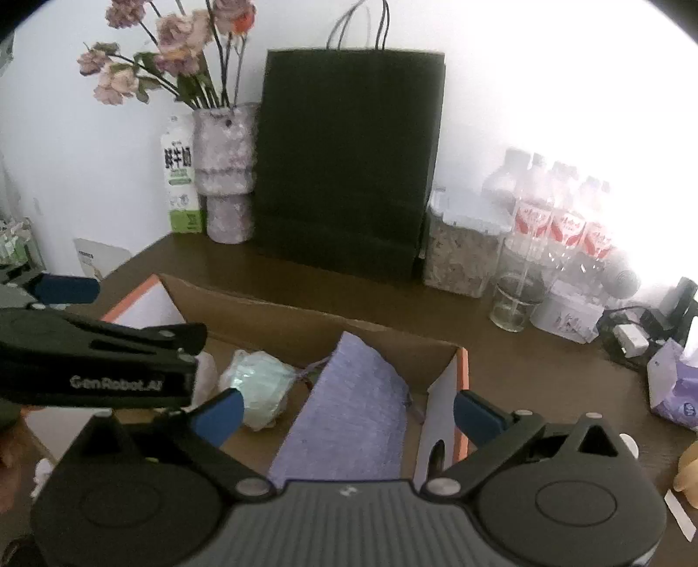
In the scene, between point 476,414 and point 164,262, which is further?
point 164,262

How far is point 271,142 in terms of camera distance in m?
0.407

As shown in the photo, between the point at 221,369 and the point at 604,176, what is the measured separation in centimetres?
60.5

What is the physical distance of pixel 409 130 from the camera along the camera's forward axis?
0.341m

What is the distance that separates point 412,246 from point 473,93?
0.262 meters

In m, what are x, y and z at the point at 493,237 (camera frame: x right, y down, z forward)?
(0.191, -0.103, 0.392)

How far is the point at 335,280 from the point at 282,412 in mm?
239

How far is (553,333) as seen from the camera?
40.5 cm

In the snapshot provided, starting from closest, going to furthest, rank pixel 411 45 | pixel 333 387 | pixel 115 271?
1. pixel 333 387
2. pixel 411 45
3. pixel 115 271

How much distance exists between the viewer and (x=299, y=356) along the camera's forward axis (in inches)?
12.78

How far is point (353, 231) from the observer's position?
1.465 ft

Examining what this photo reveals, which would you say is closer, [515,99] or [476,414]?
[476,414]

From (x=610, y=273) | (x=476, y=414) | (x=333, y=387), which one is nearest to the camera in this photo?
(x=476, y=414)

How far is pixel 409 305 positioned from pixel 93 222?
1058mm

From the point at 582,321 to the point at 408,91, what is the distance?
38.4 centimetres

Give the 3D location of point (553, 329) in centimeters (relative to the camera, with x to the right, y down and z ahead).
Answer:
(29.5, 2.1, 40.3)

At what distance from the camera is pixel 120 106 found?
53.6cm

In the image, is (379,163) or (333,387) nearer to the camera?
(333,387)

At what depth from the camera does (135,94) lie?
0.339 meters

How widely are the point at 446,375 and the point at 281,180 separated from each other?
348 millimetres

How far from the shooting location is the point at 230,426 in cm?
11.2

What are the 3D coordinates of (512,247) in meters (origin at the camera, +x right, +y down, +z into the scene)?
(0.231, -0.095, 0.411)

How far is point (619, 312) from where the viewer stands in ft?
1.383
